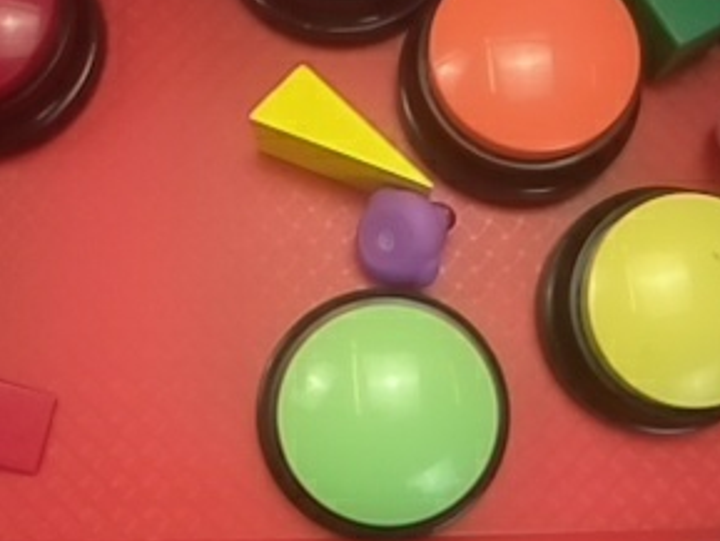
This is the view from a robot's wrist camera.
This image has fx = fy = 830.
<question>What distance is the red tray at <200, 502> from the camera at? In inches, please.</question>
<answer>Estimated at 11.2 inches.</answer>
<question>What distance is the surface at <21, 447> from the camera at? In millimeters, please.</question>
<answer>I'd say 283 millimeters.</answer>
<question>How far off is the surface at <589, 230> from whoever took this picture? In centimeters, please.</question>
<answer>Maybe 28.3 centimeters.</answer>
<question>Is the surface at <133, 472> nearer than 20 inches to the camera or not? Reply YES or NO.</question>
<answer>YES</answer>
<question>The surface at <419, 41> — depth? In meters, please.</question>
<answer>The surface at <419, 41> sits about 0.293 meters away.</answer>
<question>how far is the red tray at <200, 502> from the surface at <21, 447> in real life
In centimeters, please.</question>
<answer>It's about 6.6 centimeters.</answer>
